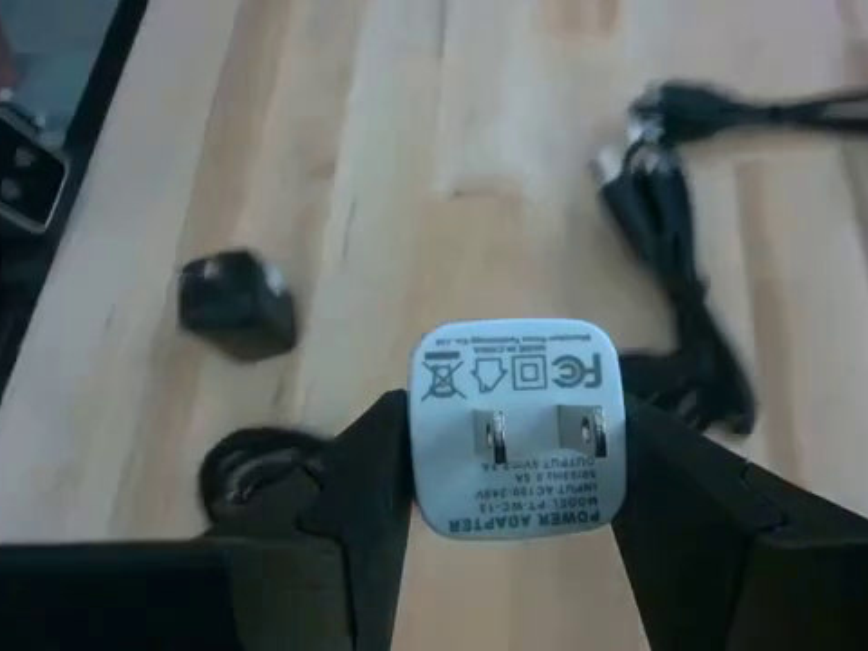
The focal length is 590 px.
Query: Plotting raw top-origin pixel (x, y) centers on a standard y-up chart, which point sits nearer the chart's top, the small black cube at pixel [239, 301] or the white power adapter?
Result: The white power adapter.
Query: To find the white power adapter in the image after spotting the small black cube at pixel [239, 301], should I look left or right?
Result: Right.
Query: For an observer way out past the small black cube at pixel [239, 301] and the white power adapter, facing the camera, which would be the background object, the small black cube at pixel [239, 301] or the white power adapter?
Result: The white power adapter.
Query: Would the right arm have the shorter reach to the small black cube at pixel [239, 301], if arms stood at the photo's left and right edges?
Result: No.
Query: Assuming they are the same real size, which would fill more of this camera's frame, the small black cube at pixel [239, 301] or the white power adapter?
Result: The white power adapter.
